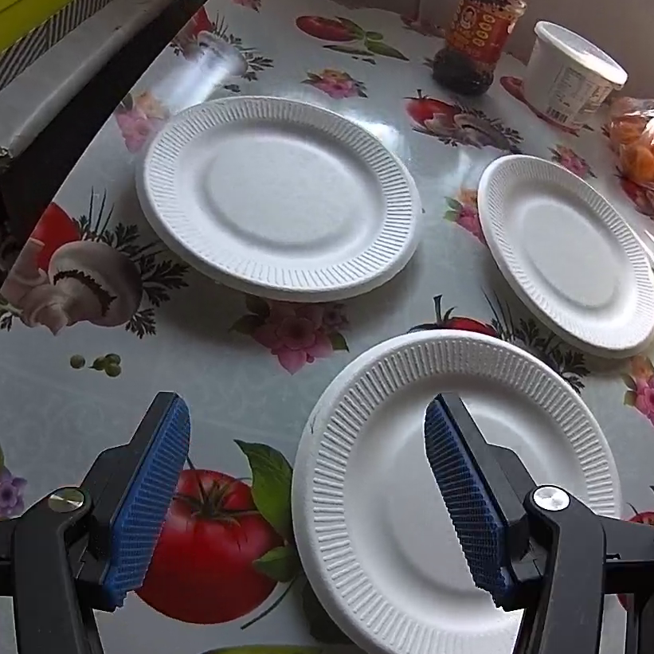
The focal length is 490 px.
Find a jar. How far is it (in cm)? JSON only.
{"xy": [494, 0], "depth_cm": 37.9}
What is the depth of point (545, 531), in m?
0.068
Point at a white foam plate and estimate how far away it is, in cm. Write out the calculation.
Position in the image: (286, 201)
Endpoints: (140, 167), (418, 229)
Apparent size = sqrt((418 - 140)^2 + (229 - 167)^2) = 285 px
Actual size ≈ 17.0 cm
Depth = focal length * actual size / apparent size = 490 * 17.0 / 285 = 29.2 cm
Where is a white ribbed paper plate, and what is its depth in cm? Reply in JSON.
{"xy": [565, 248], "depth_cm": 32.7}
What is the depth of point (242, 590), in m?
0.167
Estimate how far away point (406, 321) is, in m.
0.266
